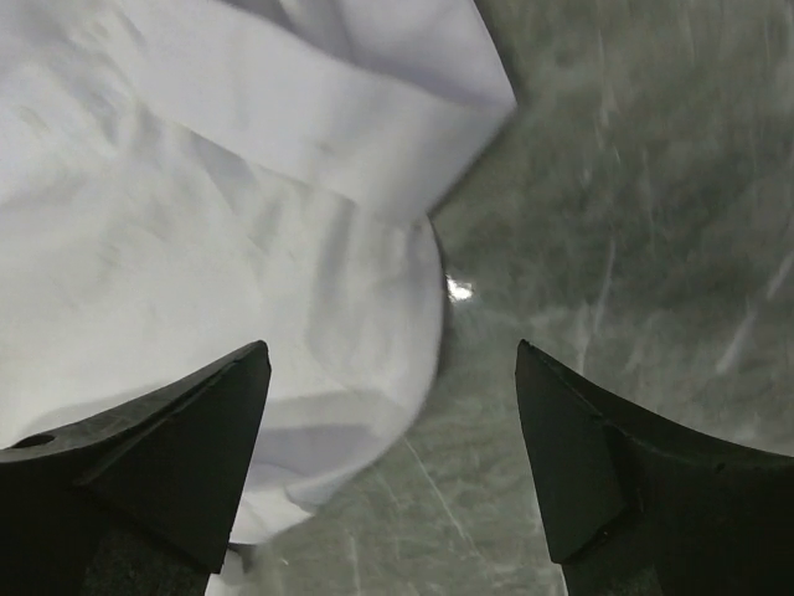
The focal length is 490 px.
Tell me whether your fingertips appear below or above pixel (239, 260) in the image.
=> Below.
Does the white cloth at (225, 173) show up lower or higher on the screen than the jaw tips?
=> Higher.
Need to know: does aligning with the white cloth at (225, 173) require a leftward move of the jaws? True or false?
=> True.
